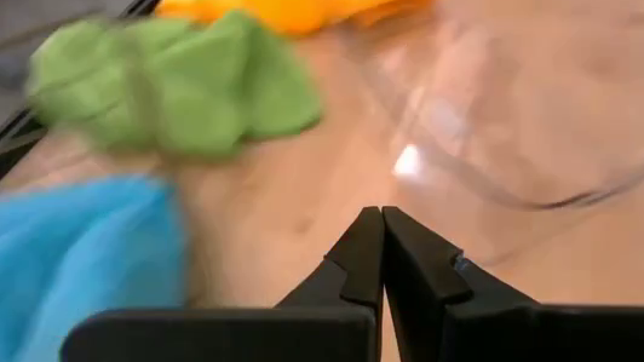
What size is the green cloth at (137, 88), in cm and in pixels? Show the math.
Physical size ~ 21.7 cm
Endpoints: (29, 96), (308, 78)
Apparent size = sqrt((308 - 29)**2 + (96 - 78)**2) = 280 px
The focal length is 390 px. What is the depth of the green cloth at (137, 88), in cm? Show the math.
Distance from the camera = focal length * physical size / apparent size = 390 * 21.7 / 280 = 30.2 cm
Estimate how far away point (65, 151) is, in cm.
32.7
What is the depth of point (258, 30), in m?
0.36
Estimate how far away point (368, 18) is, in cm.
39.3
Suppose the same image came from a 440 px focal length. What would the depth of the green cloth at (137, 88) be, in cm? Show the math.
Distance from the camera = focal length * physical size / apparent size = 440 * 21.7 / 280 = 34.1 cm
